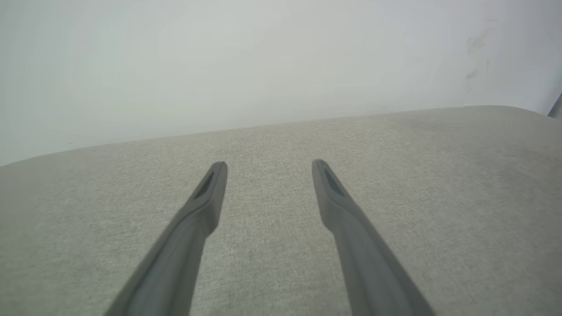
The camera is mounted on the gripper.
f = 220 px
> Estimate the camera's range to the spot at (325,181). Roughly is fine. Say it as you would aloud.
Nine centimetres
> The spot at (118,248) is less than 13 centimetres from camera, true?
No
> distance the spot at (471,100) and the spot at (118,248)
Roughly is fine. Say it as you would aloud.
Ninety-four centimetres
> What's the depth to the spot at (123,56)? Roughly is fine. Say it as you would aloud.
Forty-four centimetres
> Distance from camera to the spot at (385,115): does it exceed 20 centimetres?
Yes
